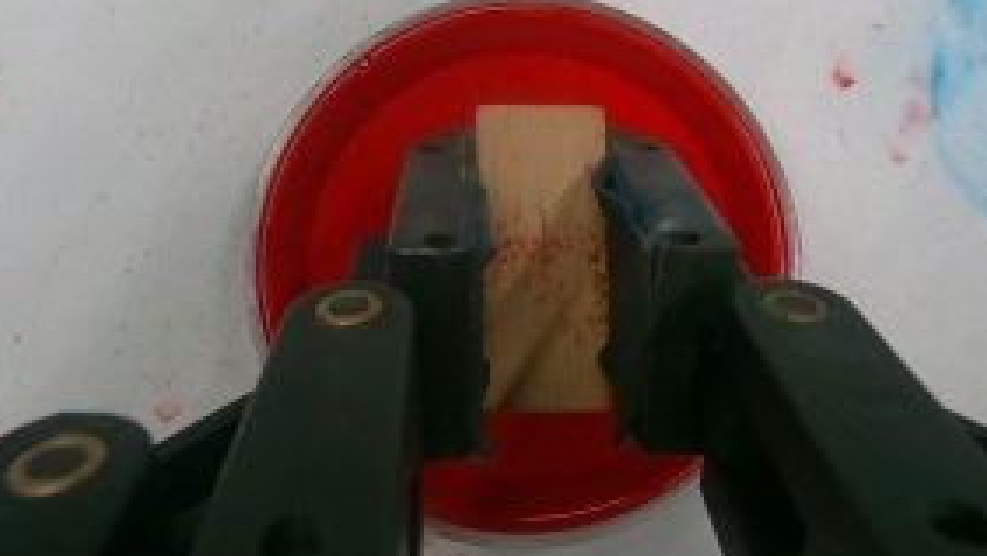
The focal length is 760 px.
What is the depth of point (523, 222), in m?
0.097
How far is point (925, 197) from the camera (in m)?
0.123
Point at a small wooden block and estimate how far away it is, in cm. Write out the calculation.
Position in the image: (540, 141)
Edges: (540, 105), (547, 409)
Span in pixels = √((547 - 540)² + (409 - 105)²) = 304 px
Physical span ≈ 3.9 cm
Distance = focal length × physical span / span in pixels = 760 × 3.9 / 304 = 9.8 cm
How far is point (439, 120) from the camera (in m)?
0.112
